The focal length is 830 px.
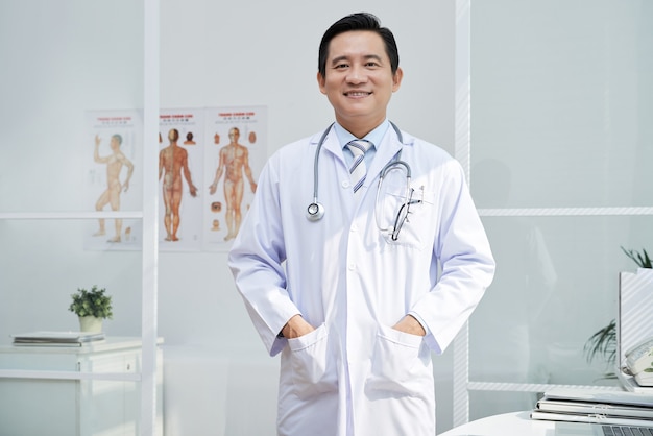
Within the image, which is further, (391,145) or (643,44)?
(643,44)

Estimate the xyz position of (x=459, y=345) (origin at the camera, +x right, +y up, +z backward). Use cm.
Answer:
(51, -49, -319)

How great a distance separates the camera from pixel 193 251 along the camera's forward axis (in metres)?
5.55

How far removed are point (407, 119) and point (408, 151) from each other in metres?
3.09

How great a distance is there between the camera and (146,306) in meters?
3.45

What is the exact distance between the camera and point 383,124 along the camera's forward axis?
231 cm

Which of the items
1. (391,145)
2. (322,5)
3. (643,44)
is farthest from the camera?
(322,5)

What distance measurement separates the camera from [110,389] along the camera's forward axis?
11.5 feet

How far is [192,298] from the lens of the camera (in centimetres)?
557

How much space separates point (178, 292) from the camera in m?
5.59

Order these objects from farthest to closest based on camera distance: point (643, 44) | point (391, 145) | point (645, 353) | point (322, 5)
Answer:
point (322, 5) → point (643, 44) → point (391, 145) → point (645, 353)

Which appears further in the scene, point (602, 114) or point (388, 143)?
point (602, 114)

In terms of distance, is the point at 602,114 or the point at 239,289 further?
the point at 602,114

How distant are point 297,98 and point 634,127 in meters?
2.74

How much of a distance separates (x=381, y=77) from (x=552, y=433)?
100cm

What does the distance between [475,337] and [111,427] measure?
5.13 feet

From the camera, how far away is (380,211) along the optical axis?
2.17 m

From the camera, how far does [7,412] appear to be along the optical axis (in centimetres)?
357

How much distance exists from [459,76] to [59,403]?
7.01ft

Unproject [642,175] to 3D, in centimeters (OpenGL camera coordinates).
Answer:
(117, 16, -307)

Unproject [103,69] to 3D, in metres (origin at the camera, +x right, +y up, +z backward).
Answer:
(-0.96, 0.64, -3.57)

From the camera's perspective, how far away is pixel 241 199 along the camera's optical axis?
17.9 ft

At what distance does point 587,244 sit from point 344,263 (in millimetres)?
1329
